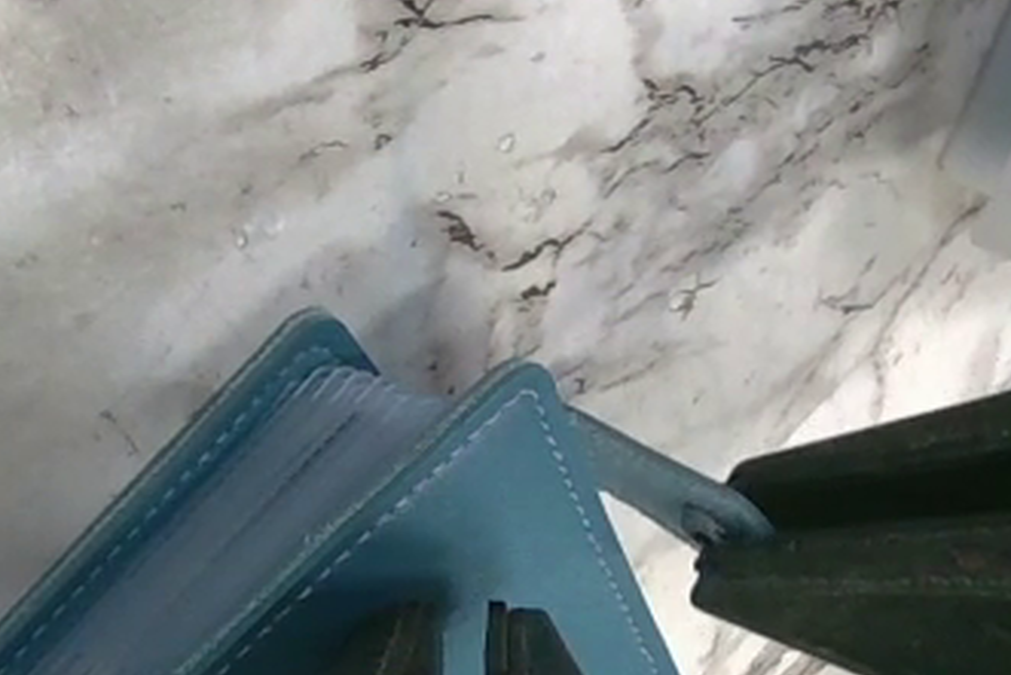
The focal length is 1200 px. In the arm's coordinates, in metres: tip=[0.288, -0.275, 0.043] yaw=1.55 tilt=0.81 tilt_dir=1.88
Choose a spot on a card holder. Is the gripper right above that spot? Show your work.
Card holder: pixel (334, 496)
Where the gripper would land: (453, 626)
Offset right in the picture ≈ -0.009 m
Offset up in the picture ≈ 0.021 m
Picture right, in the arm's axes = (cos(yaw), sin(yaw)) = (cos(1.55), sin(1.55)) = (0.021, 1.000)
Picture up, in the arm's axes = (-sin(yaw), cos(yaw)) = (-1.000, 0.021)
Move = offset right × picture right + offset up × picture up = -0.009 × (0.021, 1.000) + 0.021 × (-1.000, 0.021) = (-0.021, -0.009) m
Goal = tip + move = (0.288, -0.275) + (-0.021, -0.009) = (0.267, -0.284) m
Length of the move = √((-0.021)² + (-0.009)²) = 0.023 m
Lined up (within 0.02 m)? 0.023 ≥ 0.02, so no
